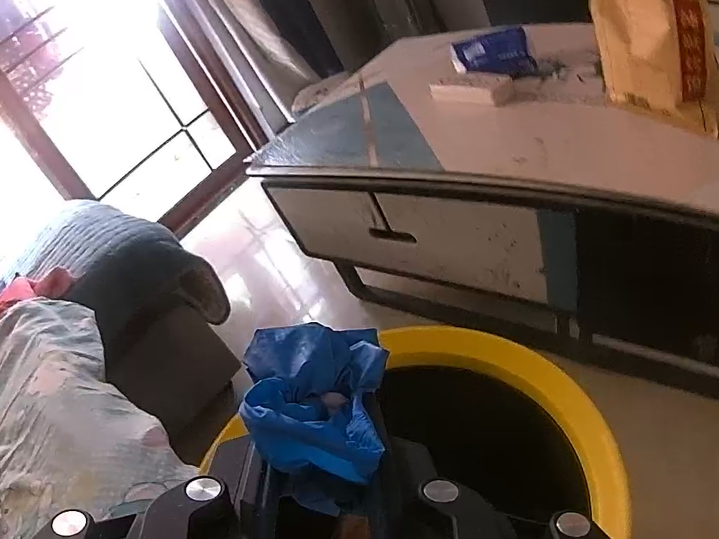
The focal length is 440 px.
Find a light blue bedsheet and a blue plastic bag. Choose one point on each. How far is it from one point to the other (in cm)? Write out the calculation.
Light blue bedsheet: at (54, 436), depth ~ 31.4 cm
Blue plastic bag: at (296, 366), depth ~ 11.1 cm
Gap across the image ~ 24.3 cm
Depth gap = 31.4 - 11.1 = 20.3 cm
Total distance = sqrt(gap across the image**2 + depth gap**2) = sqrt(24.3**2 + 20.3**2) = 31.7 cm
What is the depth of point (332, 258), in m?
1.012
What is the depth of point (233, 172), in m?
2.122
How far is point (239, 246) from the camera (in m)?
1.672
